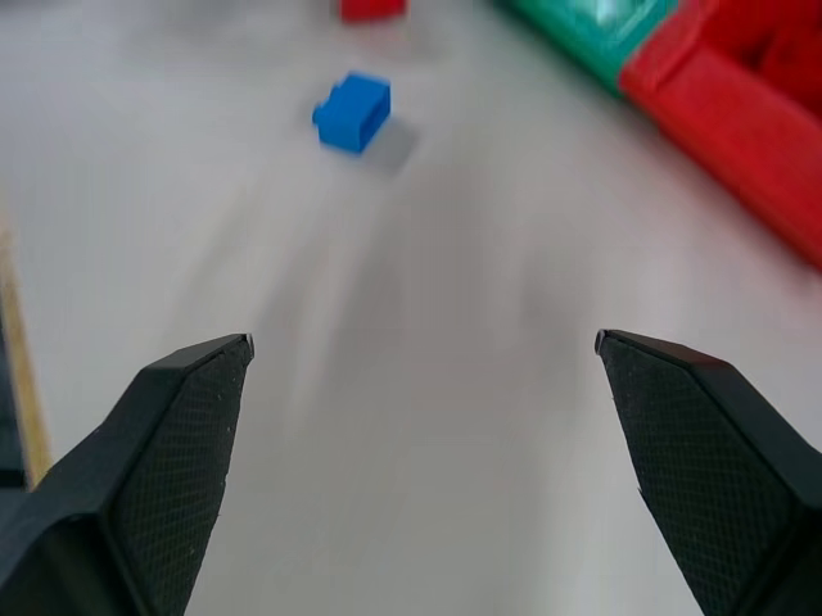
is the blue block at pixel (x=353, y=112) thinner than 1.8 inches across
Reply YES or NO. YES.
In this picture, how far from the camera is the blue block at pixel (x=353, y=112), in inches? Around 7.8 inches.
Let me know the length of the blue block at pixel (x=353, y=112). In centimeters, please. Around 3.4 centimeters.
